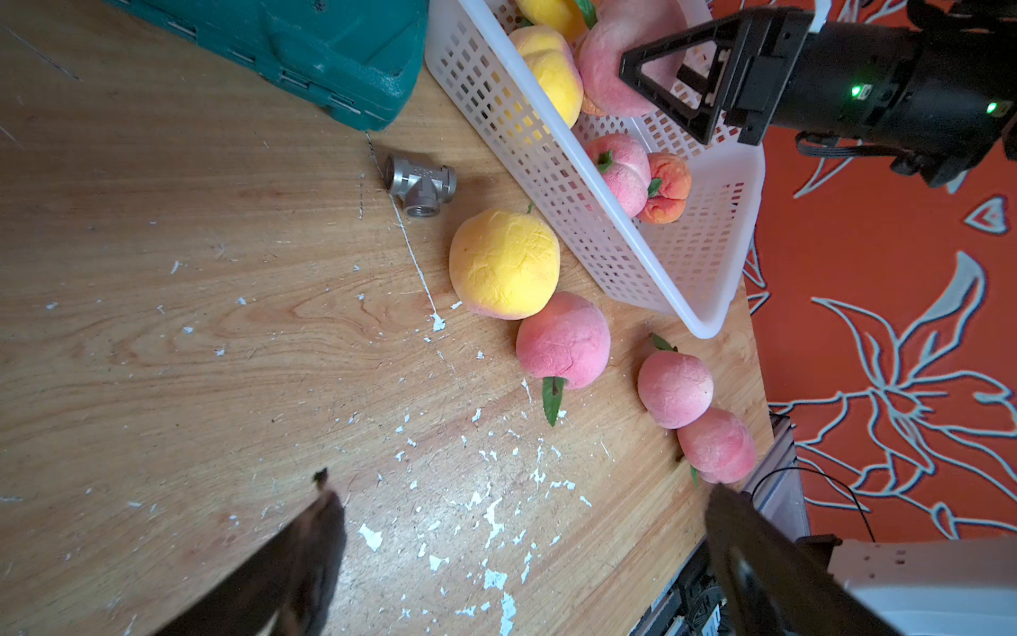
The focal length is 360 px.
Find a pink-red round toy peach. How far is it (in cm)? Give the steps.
Position in the image: (718, 444)
Opposite edges: (692, 466), (747, 429)
Span in the image = sqrt((747 - 692)**2 + (466 - 429)**2) = 66 px
Actual span ~ 7.1 cm
Distance from the camera = focal length * actual span / span in the image = 360 * 7.1 / 66 = 38.7 cm
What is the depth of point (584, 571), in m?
0.338
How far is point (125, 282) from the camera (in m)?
0.176
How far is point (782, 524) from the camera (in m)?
0.603
